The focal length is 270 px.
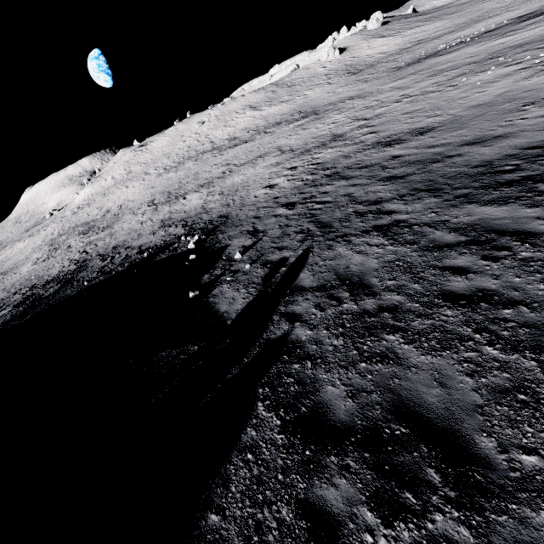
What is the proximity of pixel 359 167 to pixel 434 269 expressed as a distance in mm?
10528

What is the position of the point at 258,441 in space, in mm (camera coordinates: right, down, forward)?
(-221, 2840, 4555)

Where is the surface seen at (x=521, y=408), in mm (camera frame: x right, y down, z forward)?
(3448, 1886, 3760)

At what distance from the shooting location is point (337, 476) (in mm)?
3785

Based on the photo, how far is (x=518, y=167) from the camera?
9.30 meters

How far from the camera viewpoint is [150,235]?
22.0 m

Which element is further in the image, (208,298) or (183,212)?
(183,212)

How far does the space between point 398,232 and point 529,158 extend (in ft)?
19.0

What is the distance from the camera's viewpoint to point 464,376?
4.37 metres

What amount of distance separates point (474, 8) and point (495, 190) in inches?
2866

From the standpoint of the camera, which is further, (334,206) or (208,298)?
(334,206)

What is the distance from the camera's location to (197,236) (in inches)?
607

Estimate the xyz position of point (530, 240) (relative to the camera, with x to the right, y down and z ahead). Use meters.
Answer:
(6.11, -0.75, 6.42)

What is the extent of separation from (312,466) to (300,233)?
8.43 meters

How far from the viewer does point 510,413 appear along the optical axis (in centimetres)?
375

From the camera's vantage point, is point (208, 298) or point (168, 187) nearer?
point (208, 298)

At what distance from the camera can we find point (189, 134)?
190 ft

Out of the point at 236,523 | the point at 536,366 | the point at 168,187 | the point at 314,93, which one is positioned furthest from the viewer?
the point at 314,93

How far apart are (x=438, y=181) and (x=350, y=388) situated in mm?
9509

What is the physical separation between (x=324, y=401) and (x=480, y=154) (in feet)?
40.3

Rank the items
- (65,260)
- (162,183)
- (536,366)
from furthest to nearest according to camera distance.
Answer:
(162,183) → (65,260) → (536,366)

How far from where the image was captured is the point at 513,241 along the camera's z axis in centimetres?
658

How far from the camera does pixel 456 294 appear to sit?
5.86m
